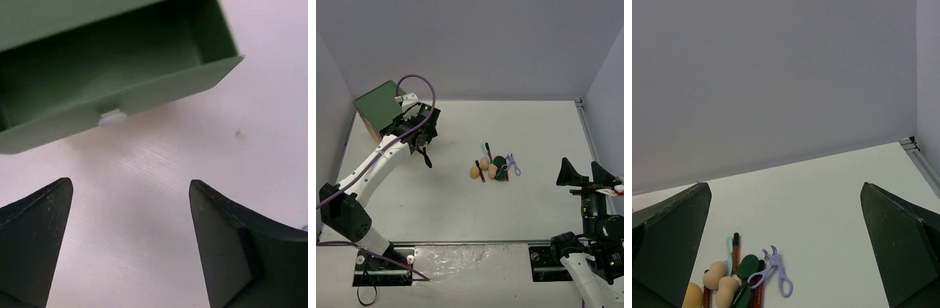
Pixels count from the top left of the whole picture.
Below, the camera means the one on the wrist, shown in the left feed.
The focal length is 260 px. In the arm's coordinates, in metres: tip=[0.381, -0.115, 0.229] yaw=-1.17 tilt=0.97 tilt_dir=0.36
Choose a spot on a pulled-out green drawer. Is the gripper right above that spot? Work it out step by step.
Pulled-out green drawer: at (96, 118)
Going straight down, the gripper lands at: (128, 179)
Error right in the image: about -0.027 m
Error up in the image: about 0.049 m
Image right, in the arm's axes = (cos(yaw), sin(yaw)) = (cos(-1.17), sin(-1.17)) = (0.390, -0.921)
Image up, in the arm's axes = (-sin(yaw), cos(yaw)) = (0.921, 0.390)
Move = error right * image right + error up * image up = -0.027 * (0.390, -0.921) + 0.049 * (0.921, 0.390) = (0.035, 0.044) m
New position = tip + move = (0.381, -0.115) + (0.035, 0.044) = (0.416, -0.071) m
Length of the move = sqrt(0.035^2 + 0.044^2) = 0.056 m
Lined up (within 0.02 m)? 0.056 >= 0.02, so no
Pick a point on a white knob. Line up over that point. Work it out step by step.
White knob: at (111, 117)
Going straight down, the gripper lands at: (128, 179)
Error right in the image: about -0.015 m
Error up in the image: about 0.049 m
Image right, in the arm's axes = (cos(yaw), sin(yaw)) = (cos(-1.17), sin(-1.17)) = (0.390, -0.921)
Image up, in the arm's axes = (-sin(yaw), cos(yaw)) = (0.921, 0.390)
Move = error right * image right + error up * image up = -0.015 * (0.390, -0.921) + 0.049 * (0.921, 0.390) = (0.039, 0.033) m
New position = tip + move = (0.381, -0.115) + (0.039, 0.033) = (0.420, -0.082) m
Length of the move = sqrt(0.039^2 + 0.033^2) = 0.051 m
Lined up before moving (within 0.02 m)? 0.051 >= 0.02, so no
